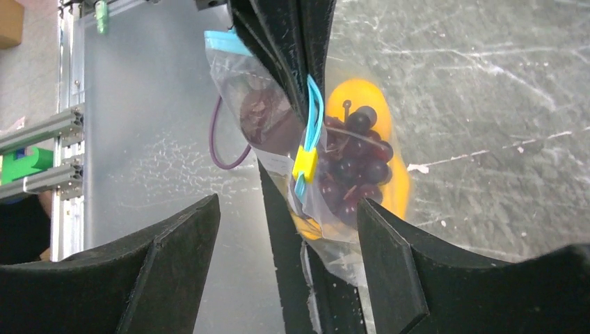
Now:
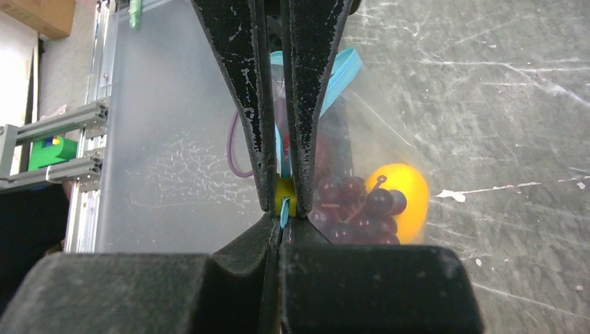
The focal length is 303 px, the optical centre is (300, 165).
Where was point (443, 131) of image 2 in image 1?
[406, 113]
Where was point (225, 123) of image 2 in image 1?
[205, 120]
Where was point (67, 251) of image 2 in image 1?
[54, 259]
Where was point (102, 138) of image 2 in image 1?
[79, 144]
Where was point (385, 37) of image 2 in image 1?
[349, 31]
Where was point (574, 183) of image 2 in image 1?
[515, 148]
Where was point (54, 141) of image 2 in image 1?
[27, 152]
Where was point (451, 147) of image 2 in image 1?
[413, 126]
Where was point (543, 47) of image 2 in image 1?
[483, 34]
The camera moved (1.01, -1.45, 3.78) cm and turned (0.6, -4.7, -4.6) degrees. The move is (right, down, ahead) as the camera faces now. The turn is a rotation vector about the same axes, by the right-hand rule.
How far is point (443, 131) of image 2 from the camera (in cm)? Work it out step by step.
In image 1: (406, 113)
Lens distortion: small
With the camera's turn undone = (406, 113) rotated by (-0.6, 4.7, 4.6) degrees = (438, 125)
Parallax in y = 125 - 131 = -6 px, too small to triangulate
Estimated depth ≈ 40.5 cm
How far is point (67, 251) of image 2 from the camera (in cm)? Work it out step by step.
In image 1: (54, 259)
Lens distortion: small
With the camera's turn undone = (54, 259) rotated by (-0.6, 4.7, 4.6) degrees = (86, 239)
Parallax in x = 86 - 67 = 19 px
Pixels from centre = 86 - 300 = -214 px
Depth = (focal length × move right - pixels from centre × move ahead) / parallax = (303 × 1.01 - (-214) × 3.78) / 19 = (306.03 - (-808.92)) / 19 = 1114.95 / 19 = 58.7 cm
